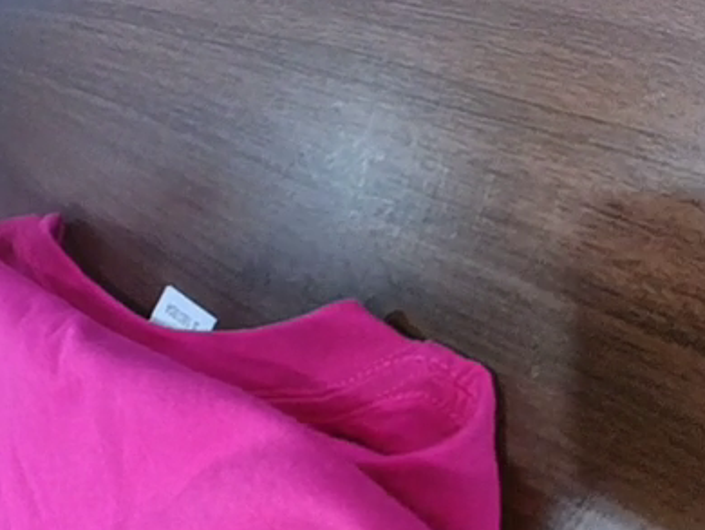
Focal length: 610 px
how much behind the surface at 141,483 is the surface at 176,163
A: 6 mm
B: 11 mm
C: 37 mm
D: 20 mm
C
Which of the surface at 208,306 and the surface at 615,375 is the camera farther from?
A: the surface at 615,375
B: the surface at 208,306
B
How far is the surface at 266,212 from me, looking through this camera?
A: 90 mm
B: 170 mm
B
Find the distance between the surface at 159,236 and the camera.
A: 358 mm
B: 57 mm
C: 105 mm
D: 194 mm
D
